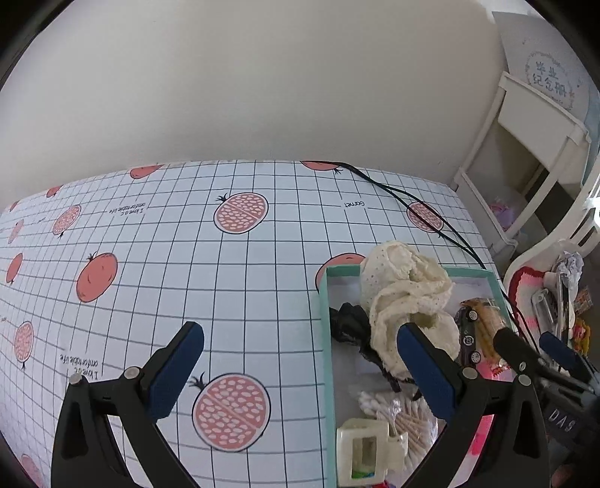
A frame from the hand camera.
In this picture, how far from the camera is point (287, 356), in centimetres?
18.2 centimetres
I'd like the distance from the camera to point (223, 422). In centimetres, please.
14.2 centimetres
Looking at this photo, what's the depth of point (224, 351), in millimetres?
177 millimetres
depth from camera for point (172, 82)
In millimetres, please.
246 millimetres
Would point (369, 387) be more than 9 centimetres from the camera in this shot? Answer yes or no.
yes
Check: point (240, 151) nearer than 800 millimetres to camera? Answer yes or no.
yes
